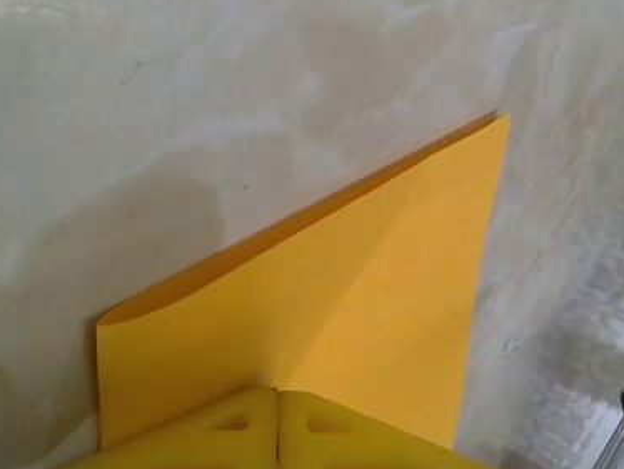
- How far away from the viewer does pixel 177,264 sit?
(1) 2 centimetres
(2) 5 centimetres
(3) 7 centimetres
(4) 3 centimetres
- 3
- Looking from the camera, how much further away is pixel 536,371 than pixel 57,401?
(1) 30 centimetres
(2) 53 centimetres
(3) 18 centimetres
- 3
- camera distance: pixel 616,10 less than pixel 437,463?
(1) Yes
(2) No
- 2
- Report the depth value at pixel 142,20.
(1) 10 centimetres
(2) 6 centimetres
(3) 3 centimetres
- 2
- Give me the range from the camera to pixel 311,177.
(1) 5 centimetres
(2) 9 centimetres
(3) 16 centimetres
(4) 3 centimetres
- 2
